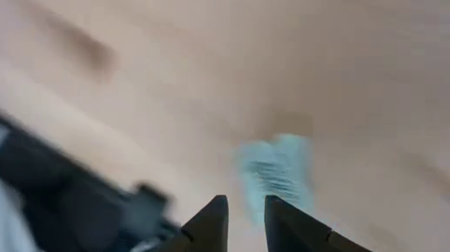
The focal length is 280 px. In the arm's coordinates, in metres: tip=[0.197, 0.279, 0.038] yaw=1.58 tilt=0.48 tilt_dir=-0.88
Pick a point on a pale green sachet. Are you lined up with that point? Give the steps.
Pale green sachet: pixel (276, 169)
Where the gripper would land: (270, 146)
Gap right in the image: about 0.005 m
Gap up in the image: about -0.013 m
Image right, in the arm's axes = (cos(yaw), sin(yaw)) = (cos(1.58), sin(1.58)) = (-0.009, 1.000)
Image up, in the arm's axes = (-sin(yaw), cos(yaw)) = (-1.000, -0.009)
Move = gap right * image right + gap up * image up = 0.005 * (-0.009, 1.000) + (-0.013) * (-1.000, -0.009) = (0.013, 0.005) m
Target = tip + move = (0.197, 0.279) + (0.013, 0.005) = (0.210, 0.284) m
Distance to move = sqrt(0.013^2 + 0.005^2) = 0.014 m
Lined up (within 0.02 m)? 0.014 < 0.02, so yes
